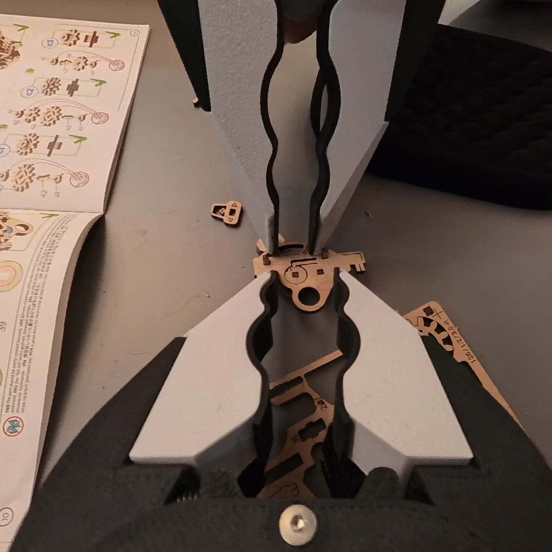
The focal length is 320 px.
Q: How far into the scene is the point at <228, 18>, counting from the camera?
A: 11.3 centimetres
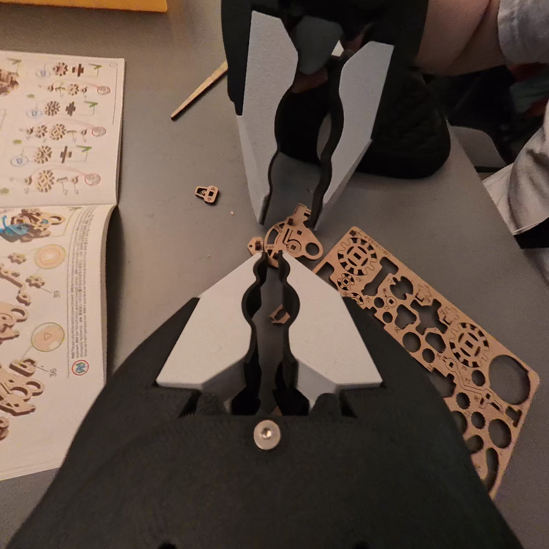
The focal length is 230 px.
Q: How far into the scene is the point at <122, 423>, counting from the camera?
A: 5.6 centimetres
